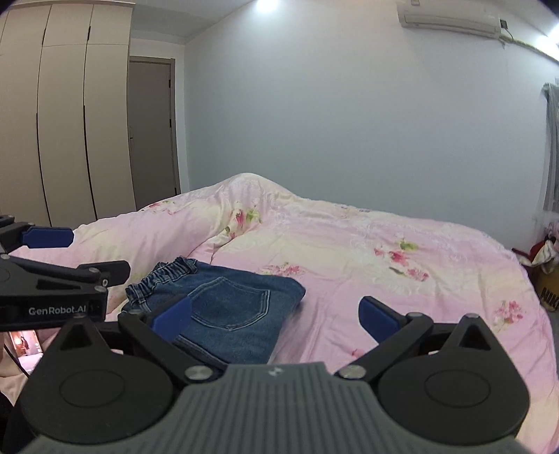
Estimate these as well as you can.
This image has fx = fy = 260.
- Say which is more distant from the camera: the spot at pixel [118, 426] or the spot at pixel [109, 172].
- the spot at pixel [109, 172]
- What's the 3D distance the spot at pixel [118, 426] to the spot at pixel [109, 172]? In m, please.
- 2.37m
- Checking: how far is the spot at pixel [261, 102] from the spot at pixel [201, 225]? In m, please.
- 1.94m
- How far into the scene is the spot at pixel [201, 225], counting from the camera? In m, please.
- 0.79m
